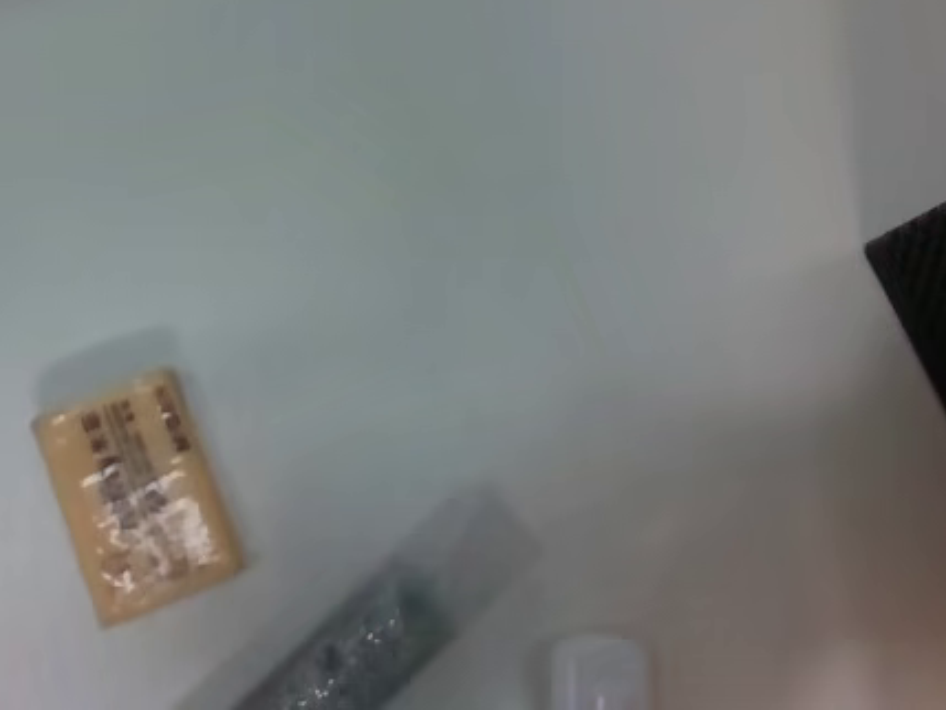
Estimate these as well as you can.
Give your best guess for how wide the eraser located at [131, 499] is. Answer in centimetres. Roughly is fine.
That'd be about 2 centimetres.
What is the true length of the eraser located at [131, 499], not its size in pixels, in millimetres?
That's around 32 millimetres.
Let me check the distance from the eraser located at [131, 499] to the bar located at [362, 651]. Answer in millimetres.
Around 39 millimetres, point to point.
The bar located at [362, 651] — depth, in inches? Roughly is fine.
Estimated at 7 inches.
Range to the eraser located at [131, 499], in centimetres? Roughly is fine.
It's about 20 centimetres away.
